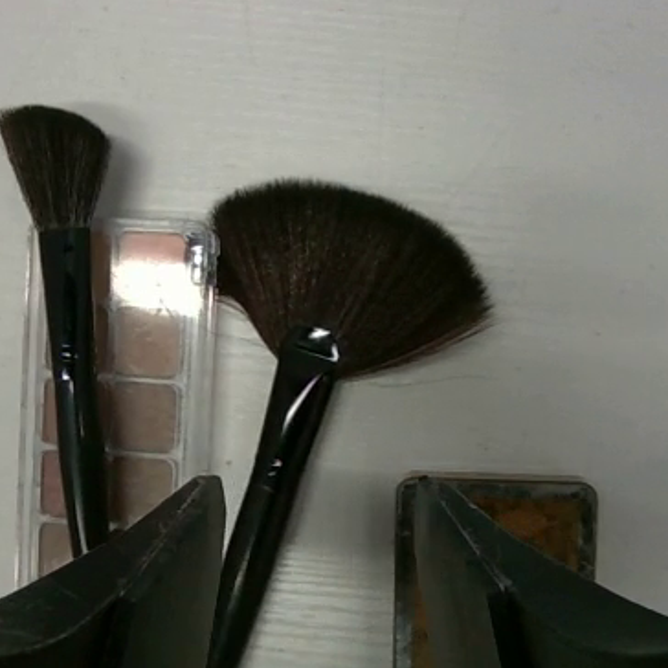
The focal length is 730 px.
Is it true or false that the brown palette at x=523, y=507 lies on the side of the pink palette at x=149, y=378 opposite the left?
True
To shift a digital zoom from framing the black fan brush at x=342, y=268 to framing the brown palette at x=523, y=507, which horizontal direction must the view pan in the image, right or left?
Right
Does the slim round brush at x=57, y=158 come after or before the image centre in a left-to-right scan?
Before
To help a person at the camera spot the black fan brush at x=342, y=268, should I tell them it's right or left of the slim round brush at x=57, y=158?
Right
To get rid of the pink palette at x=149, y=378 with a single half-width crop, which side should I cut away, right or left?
Left
